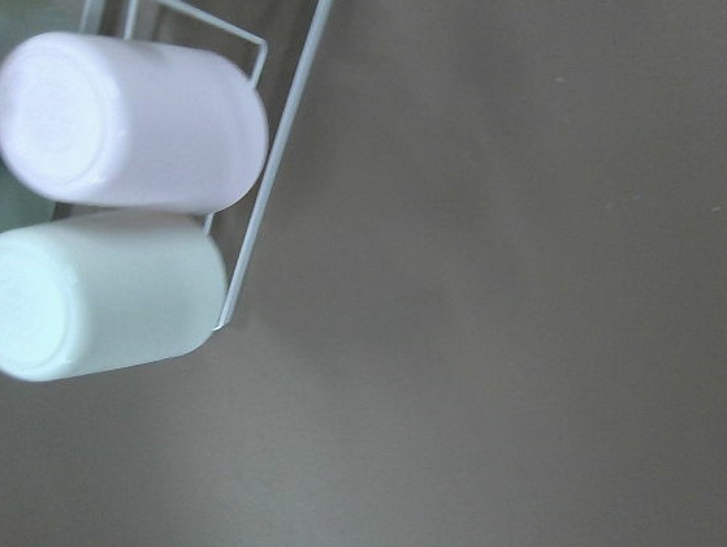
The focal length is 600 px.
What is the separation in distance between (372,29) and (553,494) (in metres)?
0.29

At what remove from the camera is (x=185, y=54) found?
0.25 m

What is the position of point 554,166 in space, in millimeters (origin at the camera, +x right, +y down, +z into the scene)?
(106, -60, 333)

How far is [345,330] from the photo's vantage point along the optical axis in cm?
37.3

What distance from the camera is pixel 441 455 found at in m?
0.38

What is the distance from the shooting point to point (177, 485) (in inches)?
16.29

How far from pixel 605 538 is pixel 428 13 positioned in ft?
1.07

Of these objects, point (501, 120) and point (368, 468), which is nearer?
point (501, 120)

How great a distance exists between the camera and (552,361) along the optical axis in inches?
13.90

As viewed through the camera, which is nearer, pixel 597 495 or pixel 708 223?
pixel 708 223

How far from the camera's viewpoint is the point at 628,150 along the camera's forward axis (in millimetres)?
325

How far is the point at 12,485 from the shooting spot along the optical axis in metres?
0.44

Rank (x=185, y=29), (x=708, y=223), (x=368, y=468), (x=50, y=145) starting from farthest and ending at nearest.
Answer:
(x=368, y=468), (x=185, y=29), (x=708, y=223), (x=50, y=145)

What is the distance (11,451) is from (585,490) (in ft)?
1.28

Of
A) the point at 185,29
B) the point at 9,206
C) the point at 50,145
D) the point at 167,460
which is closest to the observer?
the point at 50,145

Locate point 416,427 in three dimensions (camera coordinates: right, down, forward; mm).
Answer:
(33, 96, 375)

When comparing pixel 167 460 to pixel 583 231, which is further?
pixel 167 460

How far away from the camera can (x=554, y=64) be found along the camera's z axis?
1.064 ft

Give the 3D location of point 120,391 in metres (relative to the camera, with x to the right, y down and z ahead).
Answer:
(-0.162, 0.079, 0.409)

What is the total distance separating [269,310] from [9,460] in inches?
9.00

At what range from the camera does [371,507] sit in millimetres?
390

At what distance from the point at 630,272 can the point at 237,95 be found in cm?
23.0

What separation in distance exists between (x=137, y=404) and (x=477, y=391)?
0.739 ft
